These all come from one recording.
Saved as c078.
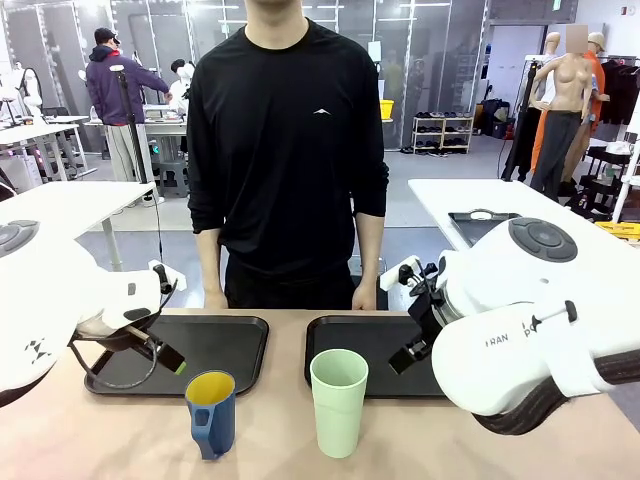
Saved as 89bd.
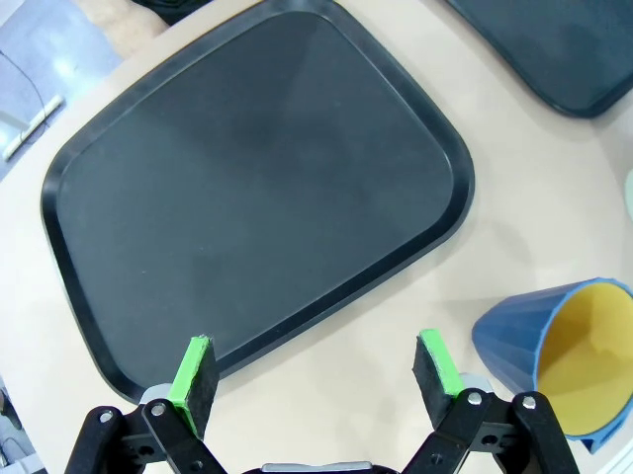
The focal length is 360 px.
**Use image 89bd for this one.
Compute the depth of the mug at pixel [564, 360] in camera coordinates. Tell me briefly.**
The depth at the mug at pixel [564, 360] is 183mm.

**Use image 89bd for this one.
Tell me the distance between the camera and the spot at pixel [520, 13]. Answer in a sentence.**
The range from the camera to the spot at pixel [520, 13] is 264mm.

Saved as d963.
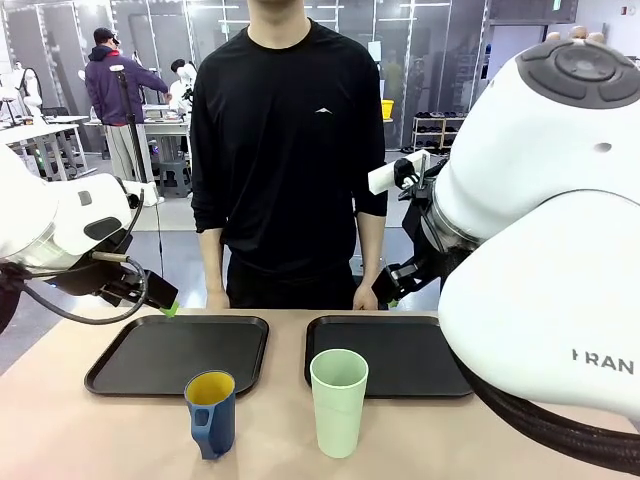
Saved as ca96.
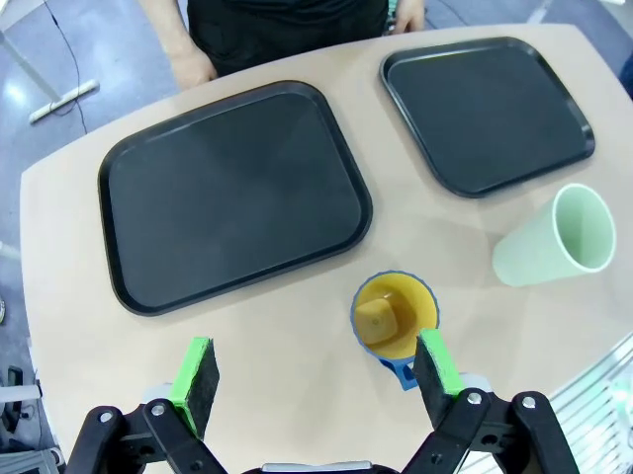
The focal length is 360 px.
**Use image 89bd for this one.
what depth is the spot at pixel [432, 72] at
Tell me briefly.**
The depth at the spot at pixel [432, 72] is 268mm.

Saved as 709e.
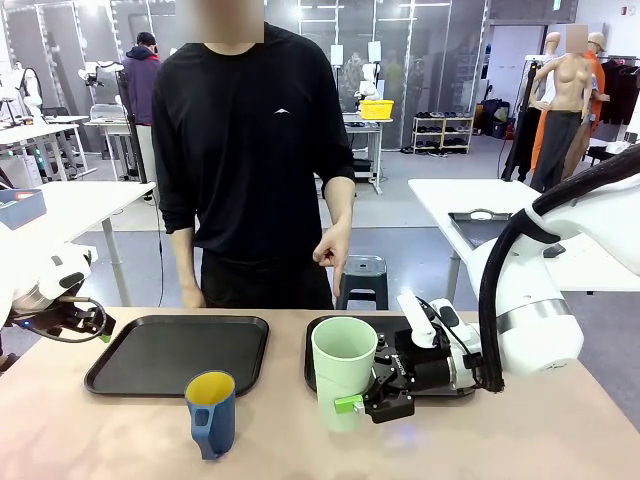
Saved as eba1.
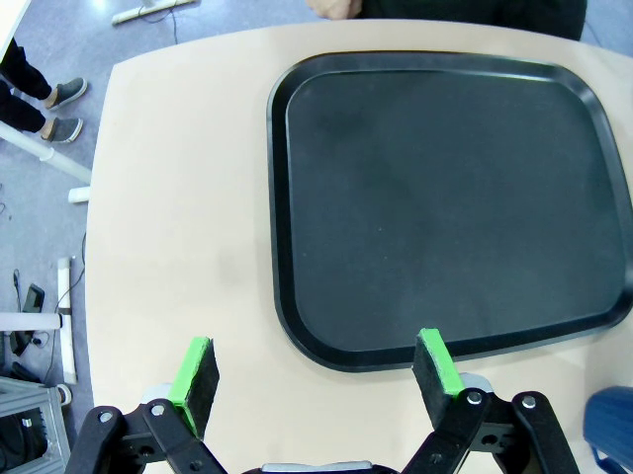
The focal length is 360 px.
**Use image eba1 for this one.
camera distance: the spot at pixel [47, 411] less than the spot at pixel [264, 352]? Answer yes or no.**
No.

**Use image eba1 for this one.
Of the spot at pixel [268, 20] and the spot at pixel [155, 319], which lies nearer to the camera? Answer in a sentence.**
In the comparison between the spot at pixel [268, 20] and the spot at pixel [155, 319], the closer to the camera is the spot at pixel [155, 319].

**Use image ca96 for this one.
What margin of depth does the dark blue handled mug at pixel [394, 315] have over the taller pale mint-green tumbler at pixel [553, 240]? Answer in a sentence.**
The dark blue handled mug at pixel [394, 315] is farther from the camera than the taller pale mint-green tumbler at pixel [553, 240] by 120mm.

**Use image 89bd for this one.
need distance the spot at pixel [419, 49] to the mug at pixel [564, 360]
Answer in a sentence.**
The spot at pixel [419, 49] and the mug at pixel [564, 360] are 270mm apart.

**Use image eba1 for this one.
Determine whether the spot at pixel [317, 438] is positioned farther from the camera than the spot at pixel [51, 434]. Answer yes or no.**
No.

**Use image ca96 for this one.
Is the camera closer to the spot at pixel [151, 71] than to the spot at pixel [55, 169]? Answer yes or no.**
No.

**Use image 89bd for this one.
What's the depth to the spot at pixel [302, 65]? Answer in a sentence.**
Seen from the camera, the spot at pixel [302, 65] lies at a depth of 277mm.

